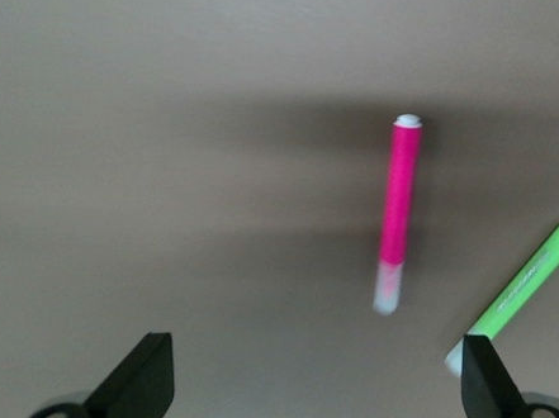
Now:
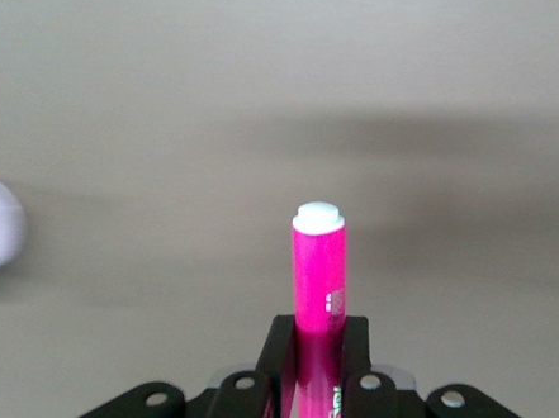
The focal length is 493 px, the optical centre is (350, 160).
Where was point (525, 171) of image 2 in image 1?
[394, 111]
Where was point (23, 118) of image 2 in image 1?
out of view
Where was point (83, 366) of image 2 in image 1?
out of view
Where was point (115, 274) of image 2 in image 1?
out of view
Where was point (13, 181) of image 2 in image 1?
out of view
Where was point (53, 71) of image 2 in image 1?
out of view
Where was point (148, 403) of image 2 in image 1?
on the gripper
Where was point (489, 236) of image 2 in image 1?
[355, 184]
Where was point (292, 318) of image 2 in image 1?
on the gripper
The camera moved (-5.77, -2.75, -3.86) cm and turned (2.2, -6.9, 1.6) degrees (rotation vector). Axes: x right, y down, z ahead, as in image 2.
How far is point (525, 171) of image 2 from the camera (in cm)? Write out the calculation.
In image 1: (394, 111)
Lens distortion: small
With the camera's turn undone = (394, 111) rotated by (-2.2, 6.9, -1.6) degrees = (453, 127)
Parallax in x = 453 − 525 = -72 px
Pixels from centre = 453 − 350 = 103 px
Depth = (focal length × move right − pixels from centre × move ahead) / parallax = (493 × (-5.77) − 103 × (-3.86)) / (-72) = (-2844.61 − (-397.58)) / (-72) = -2447.03 / (-72) = 34.0 cm
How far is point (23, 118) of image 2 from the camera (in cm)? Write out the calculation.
In image 1: out of view, so can't triangulate
Depth ≈ 35.4 cm
